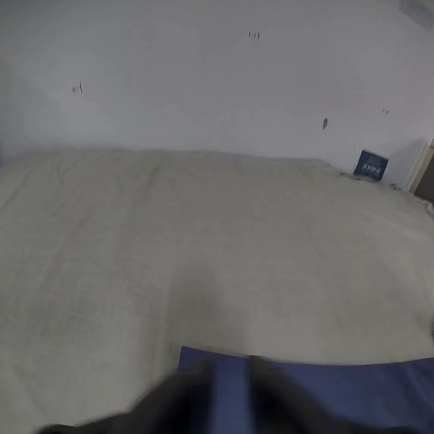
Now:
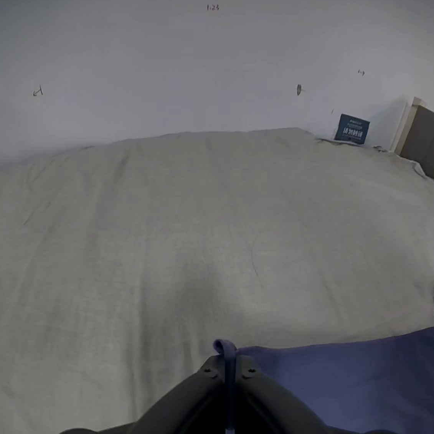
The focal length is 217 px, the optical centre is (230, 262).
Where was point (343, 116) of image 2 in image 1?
[364, 152]
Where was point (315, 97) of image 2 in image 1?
[339, 131]
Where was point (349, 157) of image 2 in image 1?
[365, 193]
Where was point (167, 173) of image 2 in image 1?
[196, 189]
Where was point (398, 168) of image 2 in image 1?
[410, 207]
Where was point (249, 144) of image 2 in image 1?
[274, 171]
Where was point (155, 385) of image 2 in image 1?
hidden
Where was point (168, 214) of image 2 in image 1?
[197, 228]
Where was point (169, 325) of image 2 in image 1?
[192, 329]
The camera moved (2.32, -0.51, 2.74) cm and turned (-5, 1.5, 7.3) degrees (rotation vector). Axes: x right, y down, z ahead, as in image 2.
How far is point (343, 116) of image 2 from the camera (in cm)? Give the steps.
In image 1: (364, 152)
Lens distortion: too large to triangulate
Depth by eye ≈ 71.3 cm
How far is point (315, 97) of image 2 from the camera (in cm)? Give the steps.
In image 1: (339, 131)
Lens distortion: too large to triangulate
Depth by eye ≈ 64.9 cm
